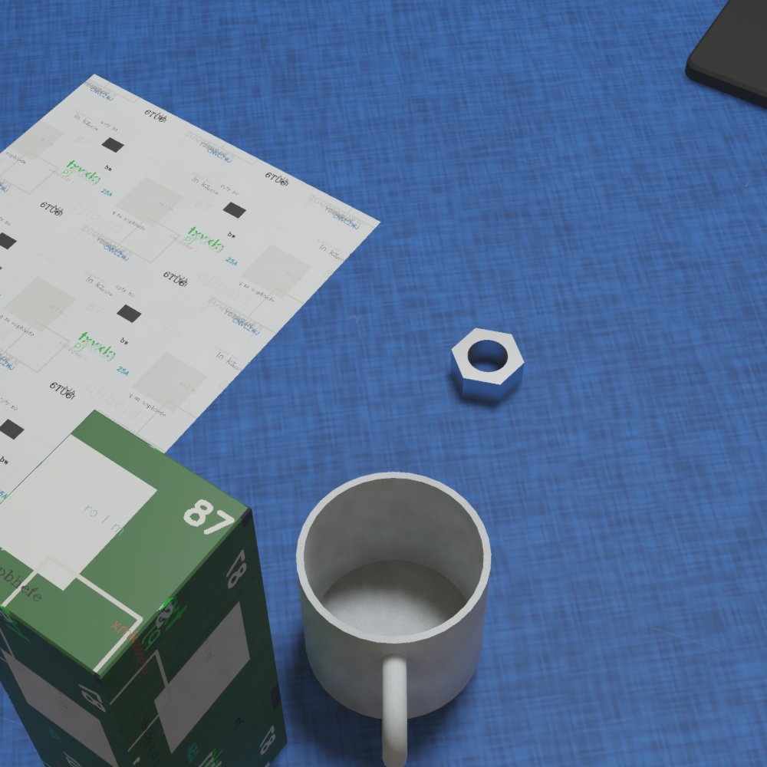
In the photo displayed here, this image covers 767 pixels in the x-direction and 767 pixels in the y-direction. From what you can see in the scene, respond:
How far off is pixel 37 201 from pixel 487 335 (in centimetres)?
26.9

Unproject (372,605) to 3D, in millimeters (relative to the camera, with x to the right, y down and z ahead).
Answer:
(-5, 101, 658)

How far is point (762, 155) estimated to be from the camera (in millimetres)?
829

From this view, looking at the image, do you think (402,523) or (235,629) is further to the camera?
(402,523)

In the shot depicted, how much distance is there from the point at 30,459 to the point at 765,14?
51.2cm

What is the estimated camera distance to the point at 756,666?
644mm

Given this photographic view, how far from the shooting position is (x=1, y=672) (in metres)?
0.51

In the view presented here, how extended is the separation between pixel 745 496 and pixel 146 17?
1.558ft

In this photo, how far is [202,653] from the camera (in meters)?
0.49

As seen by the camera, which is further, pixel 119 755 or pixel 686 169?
pixel 686 169

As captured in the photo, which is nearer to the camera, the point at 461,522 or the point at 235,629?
the point at 235,629

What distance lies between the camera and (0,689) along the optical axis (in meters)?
0.64

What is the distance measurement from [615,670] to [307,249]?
0.940 feet

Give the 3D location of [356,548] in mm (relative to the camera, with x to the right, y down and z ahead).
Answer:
(-12, 75, 655)

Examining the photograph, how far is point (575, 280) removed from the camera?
776mm

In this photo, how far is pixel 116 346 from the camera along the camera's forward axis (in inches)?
29.56

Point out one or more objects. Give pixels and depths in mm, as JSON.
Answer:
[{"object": "mug", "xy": [393, 586], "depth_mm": 664}]

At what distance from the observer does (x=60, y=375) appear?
2.428ft
